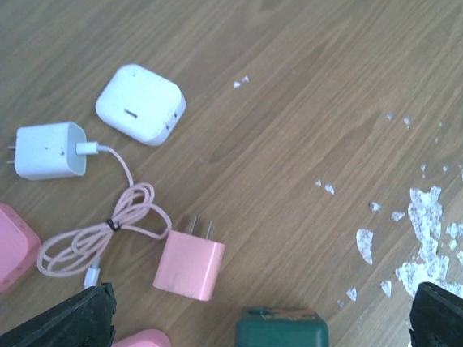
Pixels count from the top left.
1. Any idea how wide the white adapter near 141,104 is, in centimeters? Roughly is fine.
7 cm.
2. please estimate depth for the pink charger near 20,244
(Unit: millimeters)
243 mm.
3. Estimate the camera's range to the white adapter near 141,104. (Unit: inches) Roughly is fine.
10 in.
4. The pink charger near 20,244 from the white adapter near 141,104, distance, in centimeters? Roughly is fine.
14 cm.
